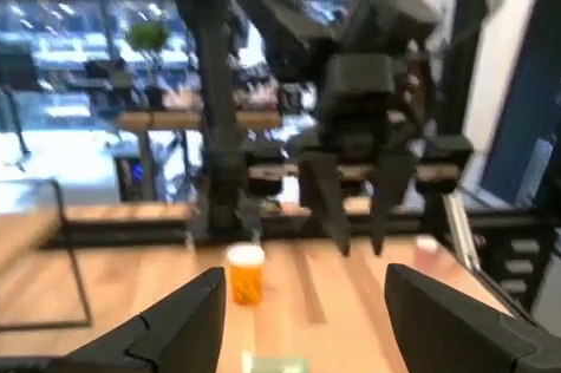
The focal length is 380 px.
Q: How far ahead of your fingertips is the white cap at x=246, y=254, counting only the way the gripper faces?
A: 33.8 centimetres
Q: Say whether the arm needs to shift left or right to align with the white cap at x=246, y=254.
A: left
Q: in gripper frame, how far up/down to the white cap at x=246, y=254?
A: down: 15.4 centimetres
